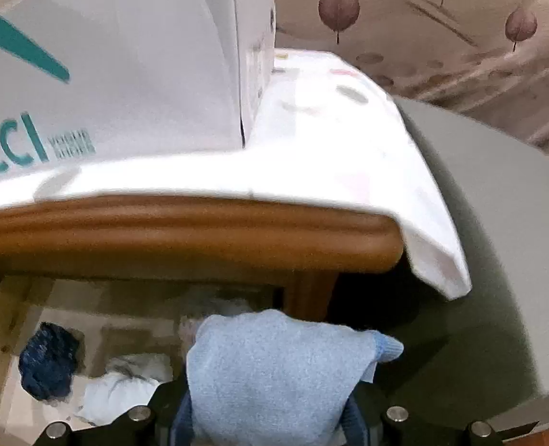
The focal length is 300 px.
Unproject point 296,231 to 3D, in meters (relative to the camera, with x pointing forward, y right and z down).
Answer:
(0.116, 0.009, 0.003)

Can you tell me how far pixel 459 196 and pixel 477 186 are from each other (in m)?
0.032

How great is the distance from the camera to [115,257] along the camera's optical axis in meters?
0.122

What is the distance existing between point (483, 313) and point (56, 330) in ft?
1.352

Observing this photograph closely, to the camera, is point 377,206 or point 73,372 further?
point 73,372

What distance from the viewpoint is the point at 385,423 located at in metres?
0.065

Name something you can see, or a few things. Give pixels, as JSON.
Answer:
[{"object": "grey board", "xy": [537, 258]}]

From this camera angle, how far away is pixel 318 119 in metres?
0.178

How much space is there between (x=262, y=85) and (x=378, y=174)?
0.123 meters

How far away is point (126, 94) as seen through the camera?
0.394ft

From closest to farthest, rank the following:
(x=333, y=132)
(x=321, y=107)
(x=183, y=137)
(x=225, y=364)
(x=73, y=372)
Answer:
(x=225, y=364)
(x=183, y=137)
(x=333, y=132)
(x=321, y=107)
(x=73, y=372)

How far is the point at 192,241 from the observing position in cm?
11.7

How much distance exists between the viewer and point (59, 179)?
0.130m

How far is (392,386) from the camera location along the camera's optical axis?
25.5 centimetres

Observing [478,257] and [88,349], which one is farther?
[88,349]

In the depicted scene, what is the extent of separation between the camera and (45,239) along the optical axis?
0.117 meters

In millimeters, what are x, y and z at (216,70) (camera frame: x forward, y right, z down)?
(116, -24, -68)

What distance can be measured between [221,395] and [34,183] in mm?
159
